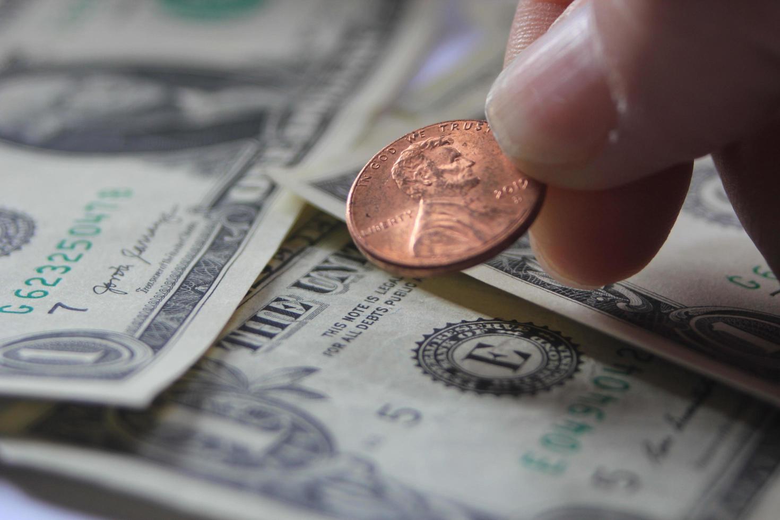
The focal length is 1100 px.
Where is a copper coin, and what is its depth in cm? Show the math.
Location: (440, 200)
Edge pixels: (348, 224), (541, 183)
Apparent size = √((541 - 348)² + (224 - 183)²) = 197 px
Real size ≈ 1.9 cm
Depth = focal length × real size / apparent size = 1100 × 1.9 / 197 = 10.6 cm
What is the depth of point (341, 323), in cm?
11.5
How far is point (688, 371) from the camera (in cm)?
10.7
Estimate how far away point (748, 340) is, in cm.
11.0
